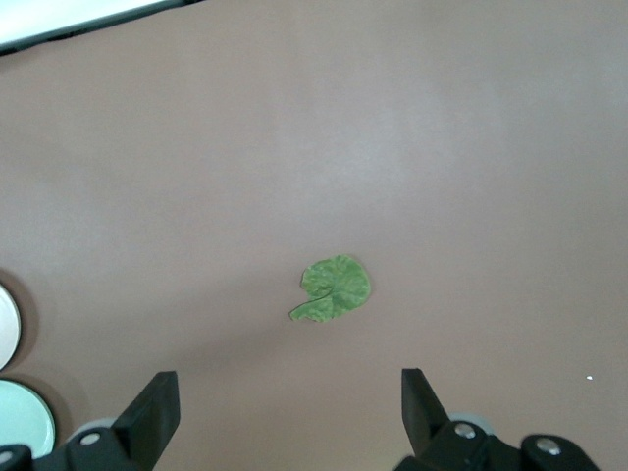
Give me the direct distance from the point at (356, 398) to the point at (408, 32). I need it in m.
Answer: 0.617 m
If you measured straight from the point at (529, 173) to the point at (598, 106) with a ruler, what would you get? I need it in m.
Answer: 0.150 m
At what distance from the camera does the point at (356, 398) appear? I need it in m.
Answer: 0.658 m
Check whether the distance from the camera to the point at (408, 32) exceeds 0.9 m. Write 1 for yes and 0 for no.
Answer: 0
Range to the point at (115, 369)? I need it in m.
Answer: 0.662 m
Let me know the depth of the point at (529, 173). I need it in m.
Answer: 0.625 m
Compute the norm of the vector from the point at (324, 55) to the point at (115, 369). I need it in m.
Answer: 0.643 m
